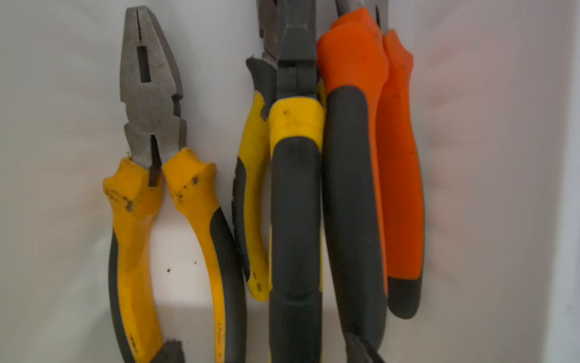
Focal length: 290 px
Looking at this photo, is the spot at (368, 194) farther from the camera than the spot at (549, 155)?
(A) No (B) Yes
(A) No
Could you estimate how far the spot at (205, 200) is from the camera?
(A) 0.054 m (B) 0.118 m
(B) 0.118 m
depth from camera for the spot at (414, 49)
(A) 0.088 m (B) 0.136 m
(B) 0.136 m
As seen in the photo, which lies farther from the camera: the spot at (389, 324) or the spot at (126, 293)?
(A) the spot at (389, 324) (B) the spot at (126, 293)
(A) the spot at (389, 324)
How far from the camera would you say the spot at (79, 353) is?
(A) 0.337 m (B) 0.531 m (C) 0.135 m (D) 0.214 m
(C) 0.135 m
